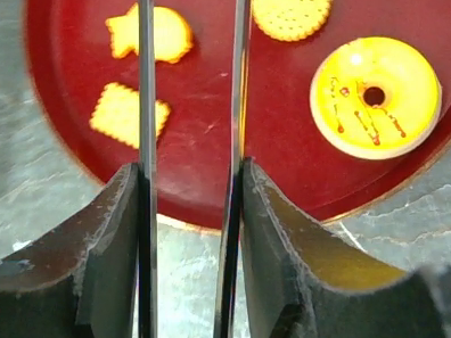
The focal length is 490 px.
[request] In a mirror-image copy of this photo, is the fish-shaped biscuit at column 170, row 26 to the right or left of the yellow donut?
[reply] right
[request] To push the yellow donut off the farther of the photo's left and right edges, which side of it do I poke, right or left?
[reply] right
